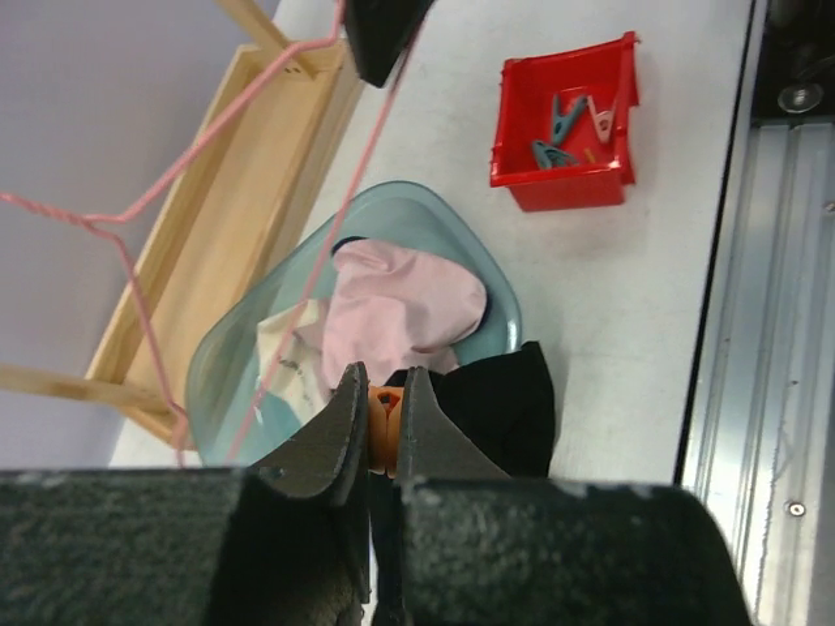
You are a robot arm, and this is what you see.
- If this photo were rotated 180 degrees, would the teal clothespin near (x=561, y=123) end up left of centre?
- yes
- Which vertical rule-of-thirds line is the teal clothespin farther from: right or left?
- left
